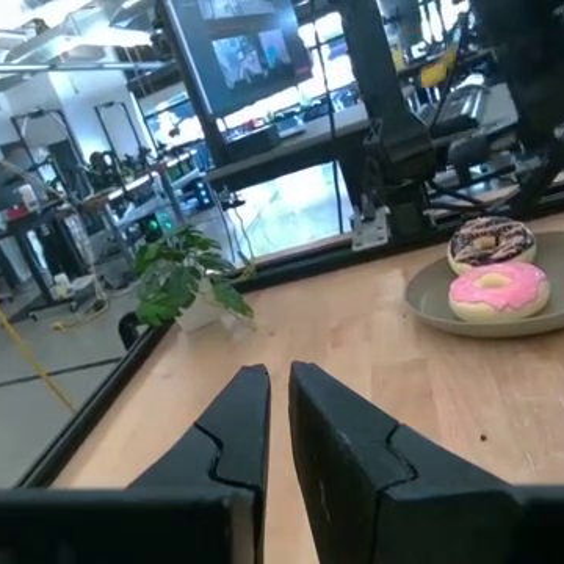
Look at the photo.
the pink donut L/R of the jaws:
right
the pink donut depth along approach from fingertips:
12.1 in
